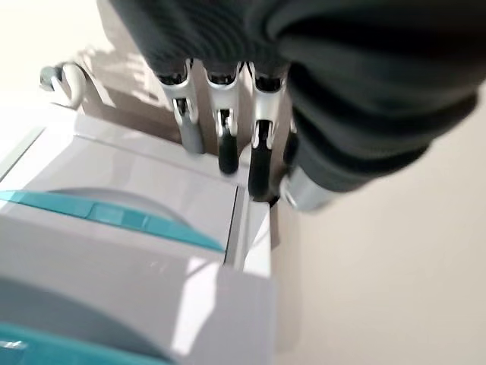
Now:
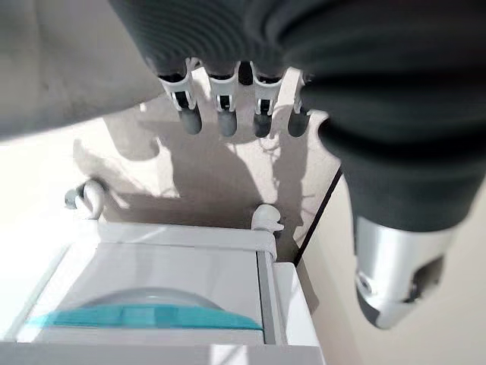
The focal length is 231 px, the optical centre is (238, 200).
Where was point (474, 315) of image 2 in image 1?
[409, 276]
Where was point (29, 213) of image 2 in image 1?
[0, 84]
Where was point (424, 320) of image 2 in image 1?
[364, 272]
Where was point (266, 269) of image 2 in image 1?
[242, 205]
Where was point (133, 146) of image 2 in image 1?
[125, 31]
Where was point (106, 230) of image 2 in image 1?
[84, 123]
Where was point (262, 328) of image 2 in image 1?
[225, 251]
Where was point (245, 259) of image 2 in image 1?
[224, 190]
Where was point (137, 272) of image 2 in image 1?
[113, 174]
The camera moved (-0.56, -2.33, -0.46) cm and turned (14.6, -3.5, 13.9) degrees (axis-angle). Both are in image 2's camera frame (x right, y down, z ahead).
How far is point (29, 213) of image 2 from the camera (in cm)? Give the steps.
In image 1: (0, 84)
Lens distortion: too large to triangulate
Depth by eye ~ 81.9 cm
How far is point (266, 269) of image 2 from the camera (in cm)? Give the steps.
In image 1: (242, 205)
Lens distortion: small
Corrected for the turn = (242, 205) rotated by (-14.6, 3.5, -13.9) degrees = (265, 262)
Shift in y = 262 - 269 = -7 px, too small to triangulate
Depth by eye ~ 58.1 cm
